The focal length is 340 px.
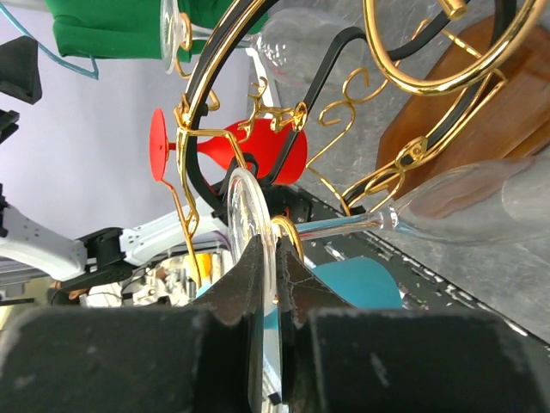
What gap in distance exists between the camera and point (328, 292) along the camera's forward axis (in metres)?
0.09

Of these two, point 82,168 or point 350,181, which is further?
point 82,168

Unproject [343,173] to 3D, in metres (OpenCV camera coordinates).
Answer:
(0.106, -0.053, 0.521)

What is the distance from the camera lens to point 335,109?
521 mm

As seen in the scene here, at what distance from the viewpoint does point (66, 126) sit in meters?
0.72

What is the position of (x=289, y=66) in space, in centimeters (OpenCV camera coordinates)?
(1.3, -13.2, 31.3)

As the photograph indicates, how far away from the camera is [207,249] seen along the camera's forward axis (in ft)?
3.27

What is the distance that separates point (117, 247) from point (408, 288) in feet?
1.63

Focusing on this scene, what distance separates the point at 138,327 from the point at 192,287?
1525mm

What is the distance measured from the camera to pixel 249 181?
0.500ft

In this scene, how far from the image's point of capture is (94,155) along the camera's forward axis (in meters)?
0.78

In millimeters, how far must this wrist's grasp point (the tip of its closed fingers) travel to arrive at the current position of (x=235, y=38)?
109

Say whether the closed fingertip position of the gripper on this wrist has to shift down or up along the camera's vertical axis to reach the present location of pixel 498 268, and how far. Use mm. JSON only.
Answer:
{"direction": "down", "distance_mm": 43}

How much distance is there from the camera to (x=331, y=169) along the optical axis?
546 mm

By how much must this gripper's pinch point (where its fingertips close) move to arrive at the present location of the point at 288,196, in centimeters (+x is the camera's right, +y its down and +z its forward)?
(2.8, -3.8, 49.8)

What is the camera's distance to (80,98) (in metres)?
0.71

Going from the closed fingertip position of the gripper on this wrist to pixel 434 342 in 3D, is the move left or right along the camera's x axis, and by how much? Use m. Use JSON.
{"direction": "right", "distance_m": 0.017}

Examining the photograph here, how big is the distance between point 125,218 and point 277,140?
66.0 centimetres

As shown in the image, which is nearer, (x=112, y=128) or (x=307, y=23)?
(x=307, y=23)

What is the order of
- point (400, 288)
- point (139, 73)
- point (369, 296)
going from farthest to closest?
1. point (139, 73)
2. point (400, 288)
3. point (369, 296)

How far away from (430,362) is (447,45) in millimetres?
406

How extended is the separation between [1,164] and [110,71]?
30.3 centimetres

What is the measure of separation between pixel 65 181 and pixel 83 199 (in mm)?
58

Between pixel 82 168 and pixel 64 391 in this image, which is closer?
pixel 64 391

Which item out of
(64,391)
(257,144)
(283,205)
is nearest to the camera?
(64,391)

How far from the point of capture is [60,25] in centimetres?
42.8

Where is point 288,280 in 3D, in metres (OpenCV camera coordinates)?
(0.004, 0.021, 0.094)
